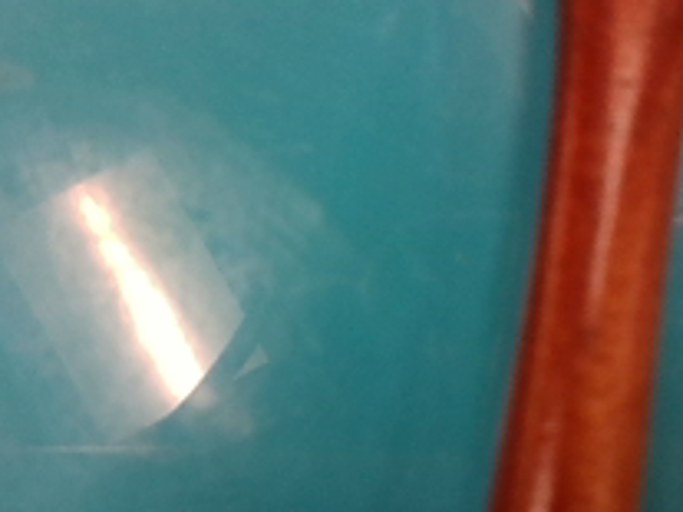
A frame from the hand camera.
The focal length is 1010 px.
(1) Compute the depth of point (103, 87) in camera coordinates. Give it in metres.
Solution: 0.074m.
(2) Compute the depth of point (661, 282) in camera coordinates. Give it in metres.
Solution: 0.068m.
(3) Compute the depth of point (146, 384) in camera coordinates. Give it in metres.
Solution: 0.072m.
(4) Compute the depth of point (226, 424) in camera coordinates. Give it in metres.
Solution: 0.072m.
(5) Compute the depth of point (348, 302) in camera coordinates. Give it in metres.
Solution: 0.072m.
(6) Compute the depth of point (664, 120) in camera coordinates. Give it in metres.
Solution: 0.068m.
